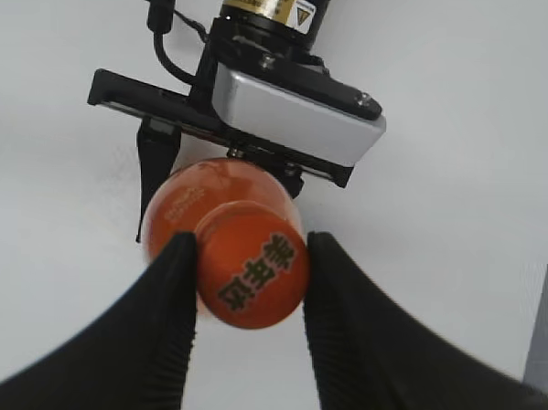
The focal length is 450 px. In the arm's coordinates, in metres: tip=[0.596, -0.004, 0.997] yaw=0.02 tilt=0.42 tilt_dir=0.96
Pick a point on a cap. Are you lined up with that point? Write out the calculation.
Cap: at (252, 278)
Where the gripper would land: (252, 269)
Offset right in the image ≈ -0.004 m
Offset up in the image ≈ 0.003 m
Image right, in the arm's axes = (cos(yaw), sin(yaw)) = (cos(0.02), sin(0.02)) = (1.000, 0.020)
Image up, in the arm's axes = (-sin(yaw), cos(yaw)) = (-0.020, 1.000)
Move = offset right · image right + offset up · image up = -0.004 · (1.000, 0.020) + 0.003 · (-0.020, 1.000) = (-0.004, 0.003) m
New position = tip + move = (0.596, -0.004) + (-0.004, 0.003) = (0.592, -0.001) m
Length of the move = √((-0.004)² + 0.003²) = 0.005 m
Lined up (within 0.02 m)? 0.005 < 0.02, so yes
